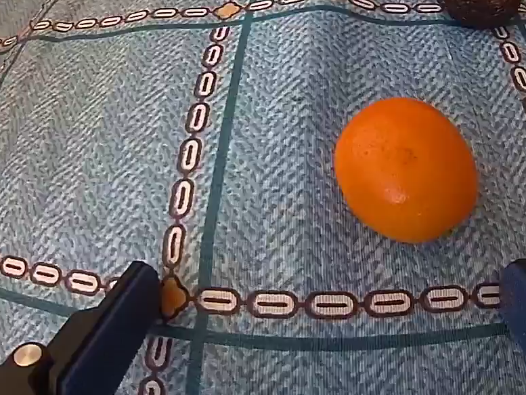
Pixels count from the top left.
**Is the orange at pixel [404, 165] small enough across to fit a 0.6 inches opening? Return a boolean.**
False

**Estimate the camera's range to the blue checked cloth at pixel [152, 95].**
About 6.0 inches.

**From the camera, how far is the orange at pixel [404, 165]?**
About 4.0 inches.

